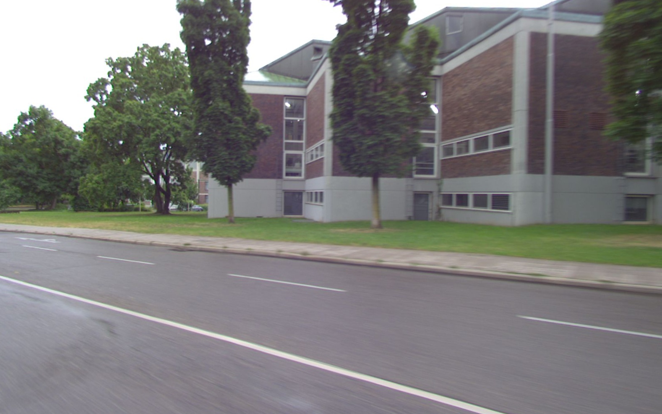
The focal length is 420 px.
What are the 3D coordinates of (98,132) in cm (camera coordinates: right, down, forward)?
(-1959, -607, 3372)

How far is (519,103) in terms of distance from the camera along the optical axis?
1890 centimetres

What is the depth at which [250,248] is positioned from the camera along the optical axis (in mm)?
14558

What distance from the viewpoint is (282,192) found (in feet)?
101

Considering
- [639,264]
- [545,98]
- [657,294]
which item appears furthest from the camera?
[545,98]

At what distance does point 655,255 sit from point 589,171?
9894 mm

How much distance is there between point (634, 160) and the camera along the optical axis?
71.1 feet

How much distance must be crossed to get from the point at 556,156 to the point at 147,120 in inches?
1301

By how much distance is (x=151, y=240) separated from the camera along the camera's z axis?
59.6 feet

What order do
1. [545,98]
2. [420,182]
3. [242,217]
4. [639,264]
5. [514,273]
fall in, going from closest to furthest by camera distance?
[514,273] → [639,264] → [545,98] → [420,182] → [242,217]

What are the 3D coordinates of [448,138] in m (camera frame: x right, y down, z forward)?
(6.84, -3.90, 25.08)

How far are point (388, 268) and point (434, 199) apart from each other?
16.0m

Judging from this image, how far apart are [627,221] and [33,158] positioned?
193 ft

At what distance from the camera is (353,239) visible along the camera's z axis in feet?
50.8

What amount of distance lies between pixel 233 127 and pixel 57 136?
39.8m

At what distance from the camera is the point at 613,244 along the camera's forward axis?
1316 centimetres

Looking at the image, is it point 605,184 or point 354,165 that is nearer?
point 354,165

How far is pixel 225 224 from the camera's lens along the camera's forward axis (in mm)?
26995

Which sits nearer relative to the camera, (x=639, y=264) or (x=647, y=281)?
(x=647, y=281)

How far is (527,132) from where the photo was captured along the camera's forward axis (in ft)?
62.1

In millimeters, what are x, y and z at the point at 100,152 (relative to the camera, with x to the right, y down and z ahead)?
(-19974, -4576, 34825)

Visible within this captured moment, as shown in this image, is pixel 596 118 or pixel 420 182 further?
pixel 420 182

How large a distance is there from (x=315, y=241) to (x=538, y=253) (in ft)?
23.7
